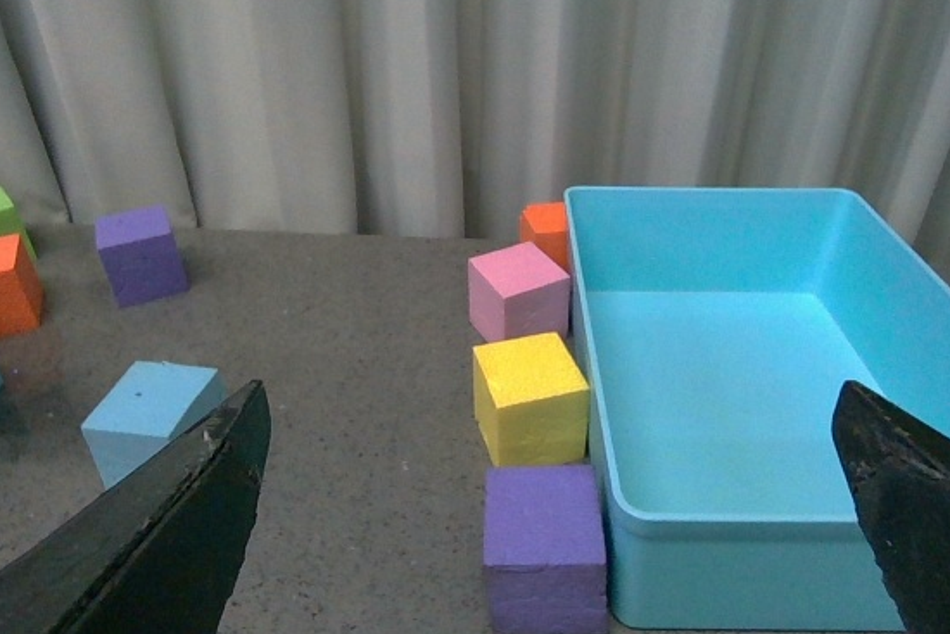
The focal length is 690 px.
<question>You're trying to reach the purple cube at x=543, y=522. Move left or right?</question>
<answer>right</answer>
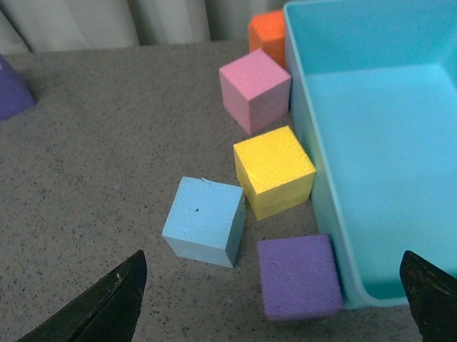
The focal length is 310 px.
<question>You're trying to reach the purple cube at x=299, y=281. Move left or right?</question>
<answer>right</answer>
